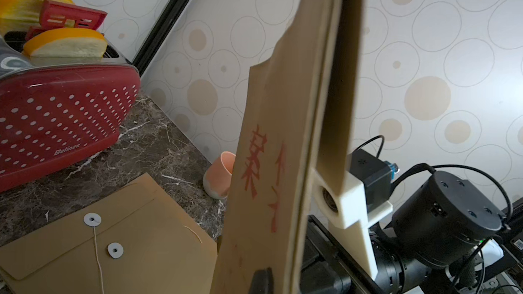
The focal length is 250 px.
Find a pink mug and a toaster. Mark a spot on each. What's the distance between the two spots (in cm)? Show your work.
Pink mug: pixel (217, 177), depth ≈ 62.5 cm
Toaster: pixel (17, 117), depth ≈ 28.4 cm
Offset in the image plane ≈ 19.0 cm
Depth offset = 62.5 - 28.4 = 34.1 cm
Straight-line distance = √(offset in the image plane² + depth offset²) = √(19.0² + 34.1²) = 39.0 cm
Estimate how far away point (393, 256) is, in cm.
22.7
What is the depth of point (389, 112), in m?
0.667
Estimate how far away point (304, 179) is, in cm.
7.4
